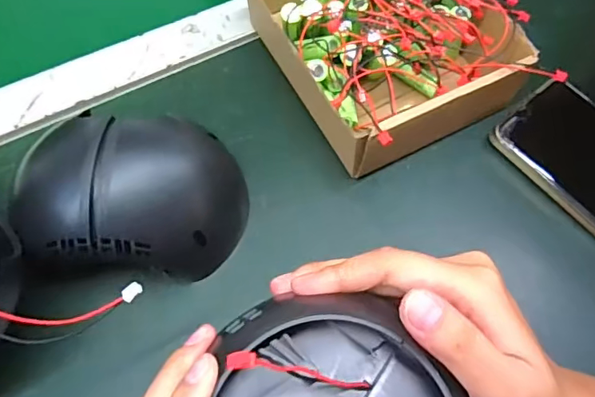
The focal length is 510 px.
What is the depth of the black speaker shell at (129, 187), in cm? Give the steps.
Edges: (8, 201), (249, 201)
Physical span ≈ 13.6 cm
Span in the image = 249 - 8 = 241 px
Depth = focal length * physical span / span in the image = 510 * 13.6 / 241 = 28.8 cm
